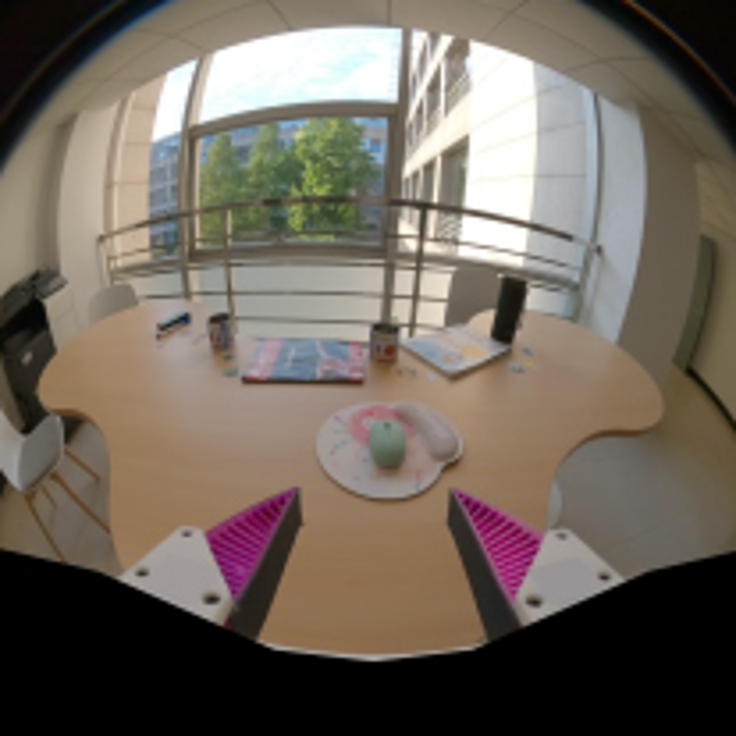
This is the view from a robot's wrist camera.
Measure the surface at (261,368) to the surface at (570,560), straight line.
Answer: 71.3cm
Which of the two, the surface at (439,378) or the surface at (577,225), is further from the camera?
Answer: The surface at (577,225)
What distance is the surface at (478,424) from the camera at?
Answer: 57.7cm
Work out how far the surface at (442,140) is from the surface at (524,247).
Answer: 102.2cm
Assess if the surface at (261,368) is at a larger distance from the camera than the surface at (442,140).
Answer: No
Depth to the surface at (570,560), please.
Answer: 7.2cm
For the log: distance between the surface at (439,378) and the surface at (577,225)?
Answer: 229.6cm
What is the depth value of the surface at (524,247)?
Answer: 193.3cm
